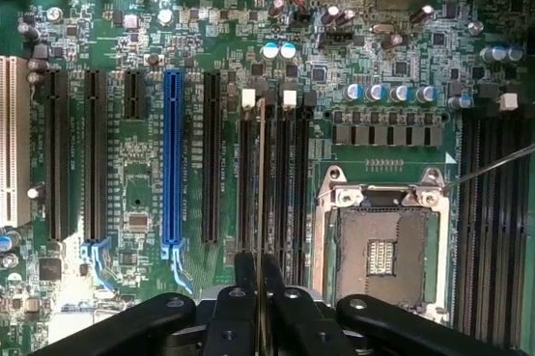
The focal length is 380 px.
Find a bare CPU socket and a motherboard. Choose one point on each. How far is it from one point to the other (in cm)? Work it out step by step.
Bare CPU socket: at (382, 247), depth: about 21.1 cm
Motherboard: at (151, 232), depth: about 20.8 cm
Difference across the image: about 12.9 cm
Depth difference = 21.1 - 20.8 = 0.3 cm
Distance = sqrt(difference across the image^2 + depth difference^2) = sqrt(12.9^2 + 0.3^2) = 12.9 cm
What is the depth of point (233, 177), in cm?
20.7
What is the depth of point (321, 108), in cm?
20.8
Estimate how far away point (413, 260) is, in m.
0.211
